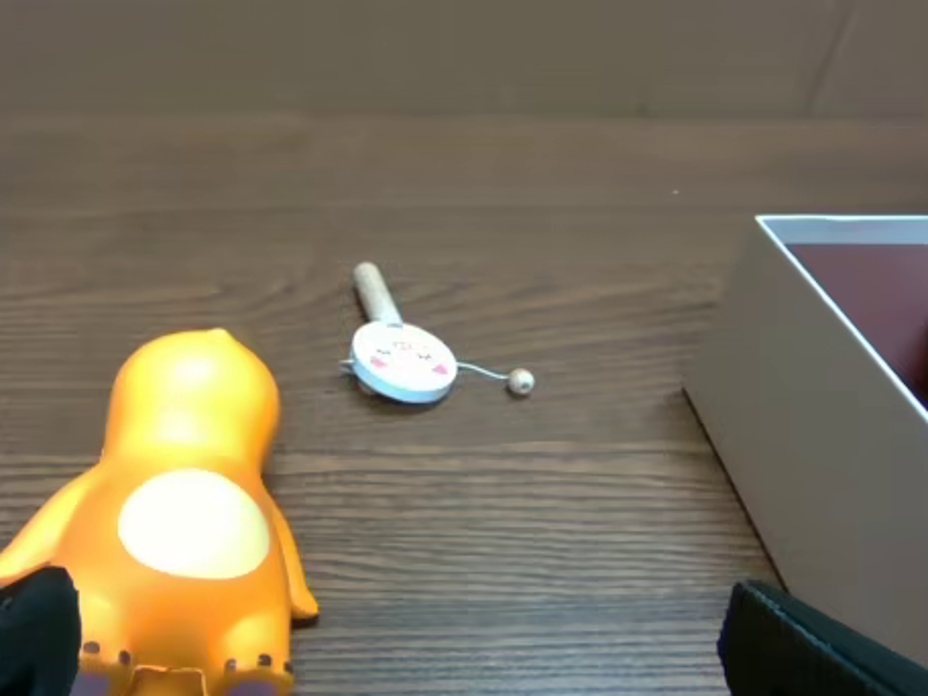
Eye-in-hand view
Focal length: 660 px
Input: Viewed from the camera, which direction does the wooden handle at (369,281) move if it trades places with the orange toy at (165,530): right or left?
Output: left
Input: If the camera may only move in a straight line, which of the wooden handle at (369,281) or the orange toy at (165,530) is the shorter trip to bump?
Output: the orange toy
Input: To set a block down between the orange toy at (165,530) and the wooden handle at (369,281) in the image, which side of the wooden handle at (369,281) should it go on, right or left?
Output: left
